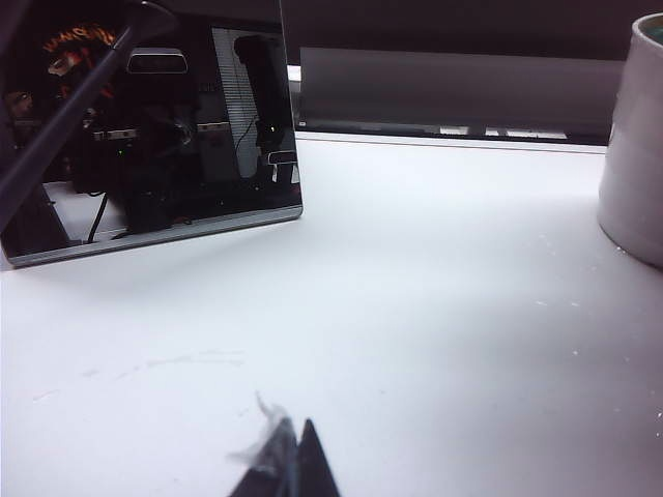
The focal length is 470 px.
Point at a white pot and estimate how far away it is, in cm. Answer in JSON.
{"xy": [632, 183], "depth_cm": 30.5}
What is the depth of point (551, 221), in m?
0.361
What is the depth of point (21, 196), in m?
0.293
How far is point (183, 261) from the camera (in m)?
0.318
